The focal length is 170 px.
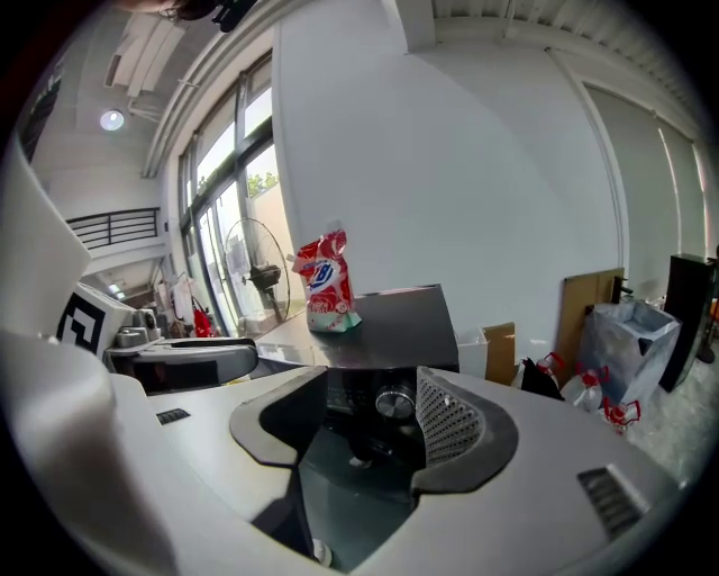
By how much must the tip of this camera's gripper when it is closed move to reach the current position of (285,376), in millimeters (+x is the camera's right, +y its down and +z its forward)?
(-35, -7, -28)

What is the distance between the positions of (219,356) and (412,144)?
44.67 inches

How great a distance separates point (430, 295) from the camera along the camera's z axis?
56.0 cm

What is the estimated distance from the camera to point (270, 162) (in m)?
1.449

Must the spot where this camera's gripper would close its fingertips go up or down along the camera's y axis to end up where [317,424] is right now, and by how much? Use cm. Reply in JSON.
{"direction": "down", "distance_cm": 2.5}

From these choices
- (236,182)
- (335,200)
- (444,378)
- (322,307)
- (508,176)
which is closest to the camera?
(444,378)

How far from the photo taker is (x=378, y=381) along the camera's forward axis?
26.1cm

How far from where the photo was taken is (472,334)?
91.7 cm

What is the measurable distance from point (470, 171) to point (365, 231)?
2.206ft

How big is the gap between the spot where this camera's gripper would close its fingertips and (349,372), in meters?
0.193

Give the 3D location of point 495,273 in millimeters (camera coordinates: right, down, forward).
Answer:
(710, -74, 800)

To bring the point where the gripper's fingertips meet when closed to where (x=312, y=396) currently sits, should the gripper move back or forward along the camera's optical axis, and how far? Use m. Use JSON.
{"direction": "back", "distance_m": 0.029}

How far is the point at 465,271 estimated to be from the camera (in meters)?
0.856

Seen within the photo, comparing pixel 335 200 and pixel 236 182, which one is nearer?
pixel 335 200

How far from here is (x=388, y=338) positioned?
1.155ft

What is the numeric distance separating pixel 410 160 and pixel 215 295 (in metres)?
3.352

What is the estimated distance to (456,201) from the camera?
2.558 ft

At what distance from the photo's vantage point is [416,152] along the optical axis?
0.771 m

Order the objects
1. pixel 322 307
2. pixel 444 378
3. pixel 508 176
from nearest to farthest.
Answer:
pixel 444 378, pixel 322 307, pixel 508 176

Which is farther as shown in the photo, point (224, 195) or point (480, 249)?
point (224, 195)

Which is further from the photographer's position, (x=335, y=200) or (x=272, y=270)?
(x=272, y=270)

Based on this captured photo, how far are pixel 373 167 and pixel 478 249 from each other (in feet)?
2.444

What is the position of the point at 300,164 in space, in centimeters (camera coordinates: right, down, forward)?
(-46.3, -86.2, 100.2)

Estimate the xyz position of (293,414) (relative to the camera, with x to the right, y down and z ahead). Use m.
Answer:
(-0.033, 0.058, 0.064)

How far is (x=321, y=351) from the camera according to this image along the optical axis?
353 millimetres

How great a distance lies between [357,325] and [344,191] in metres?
0.866

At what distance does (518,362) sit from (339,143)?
6.024ft
